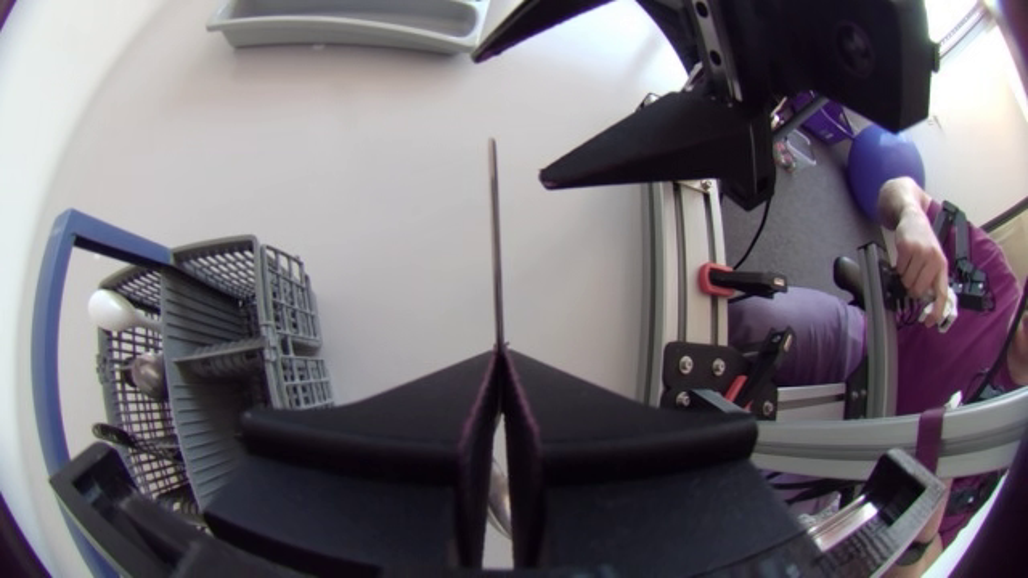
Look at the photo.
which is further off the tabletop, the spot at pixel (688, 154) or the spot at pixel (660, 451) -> The spot at pixel (660, 451).
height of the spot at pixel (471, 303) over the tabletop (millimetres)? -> 0 mm.
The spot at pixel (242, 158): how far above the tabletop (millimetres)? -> 0 mm.
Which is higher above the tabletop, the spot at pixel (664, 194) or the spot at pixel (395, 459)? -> The spot at pixel (395, 459).
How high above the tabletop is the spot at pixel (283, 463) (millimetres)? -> 244 mm.
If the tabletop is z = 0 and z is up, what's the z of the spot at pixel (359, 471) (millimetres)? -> 246 mm.
